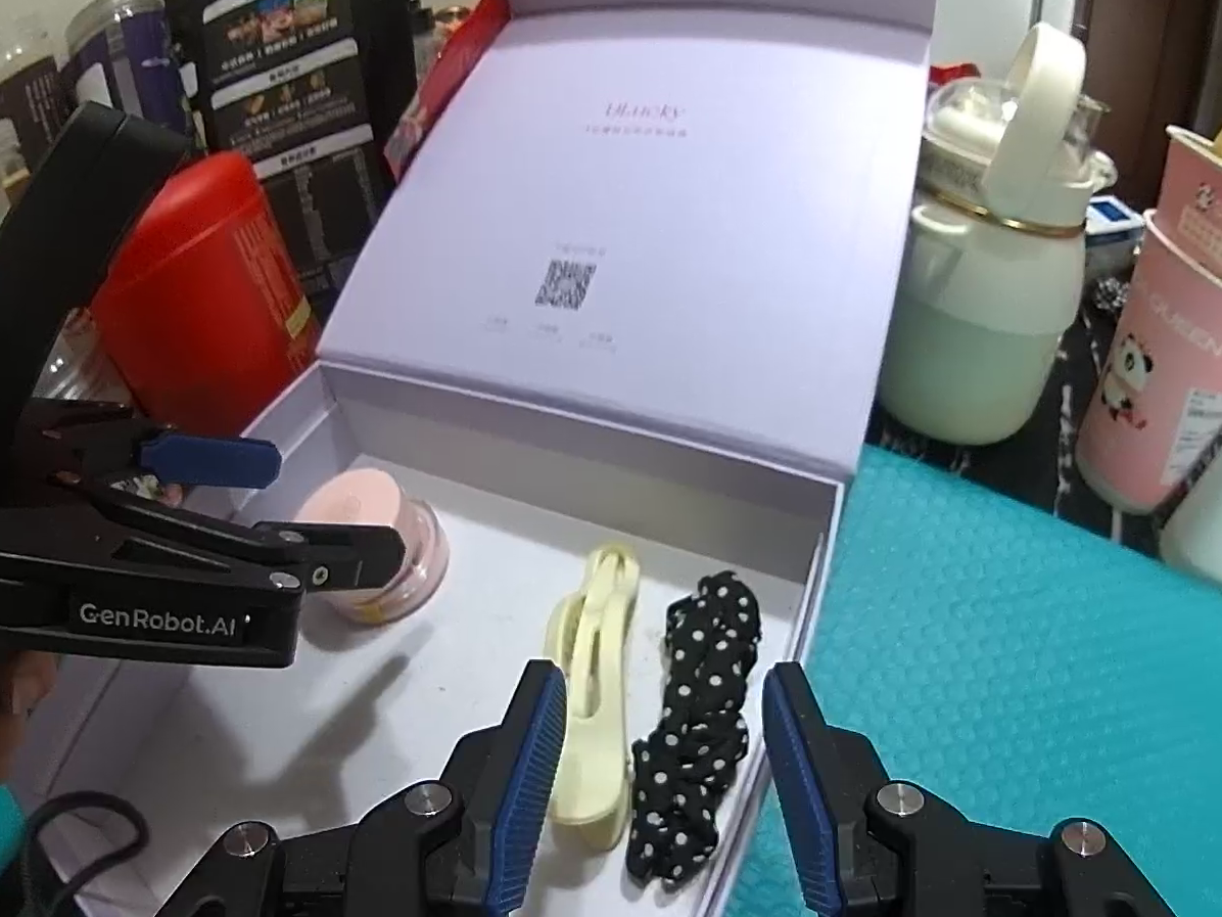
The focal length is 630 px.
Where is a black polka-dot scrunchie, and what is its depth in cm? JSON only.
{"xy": [685, 766], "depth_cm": 15.9}
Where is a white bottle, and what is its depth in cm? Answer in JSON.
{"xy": [991, 281], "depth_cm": 20.6}
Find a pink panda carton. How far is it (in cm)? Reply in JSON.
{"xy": [1189, 350], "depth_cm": 18.2}
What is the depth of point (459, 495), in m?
0.26
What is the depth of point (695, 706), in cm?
16.9
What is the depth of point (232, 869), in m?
0.06
